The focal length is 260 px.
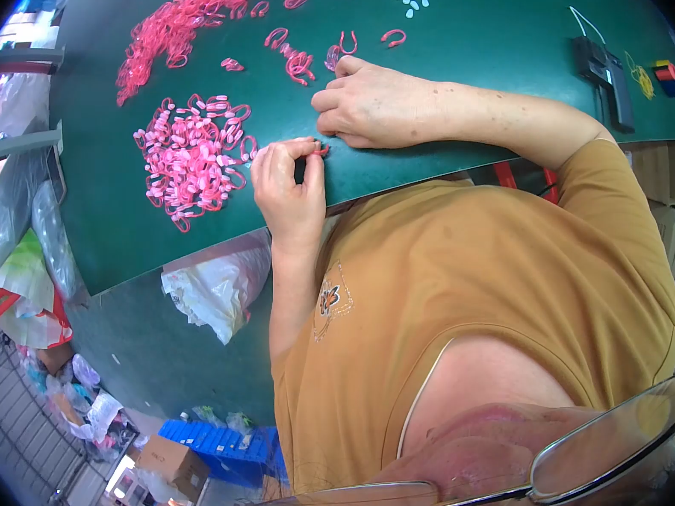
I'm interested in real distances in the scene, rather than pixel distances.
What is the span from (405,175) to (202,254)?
2.471 ft

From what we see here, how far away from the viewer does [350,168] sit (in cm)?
31.4

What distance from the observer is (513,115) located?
0.18 m

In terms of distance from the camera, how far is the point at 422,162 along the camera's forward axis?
0.30 meters

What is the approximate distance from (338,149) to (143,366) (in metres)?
2.85

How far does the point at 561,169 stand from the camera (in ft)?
0.65

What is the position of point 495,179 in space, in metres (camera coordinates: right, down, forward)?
(0.663, -0.310, 0.931)

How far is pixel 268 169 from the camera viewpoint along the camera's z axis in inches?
10.07

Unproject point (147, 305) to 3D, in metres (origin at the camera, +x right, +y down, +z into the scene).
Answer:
(-1.402, 0.381, 1.538)

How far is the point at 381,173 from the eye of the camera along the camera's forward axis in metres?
0.31

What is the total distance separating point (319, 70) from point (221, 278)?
28.47 inches

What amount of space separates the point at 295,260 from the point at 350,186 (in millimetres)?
114

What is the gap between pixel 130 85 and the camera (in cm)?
27.9

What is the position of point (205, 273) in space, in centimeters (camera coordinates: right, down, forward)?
(-44.3, 6.9, 80.5)

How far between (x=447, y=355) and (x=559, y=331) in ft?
0.27

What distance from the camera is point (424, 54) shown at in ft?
0.81

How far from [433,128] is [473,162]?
120 mm

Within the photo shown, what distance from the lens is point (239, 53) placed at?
0.27 metres
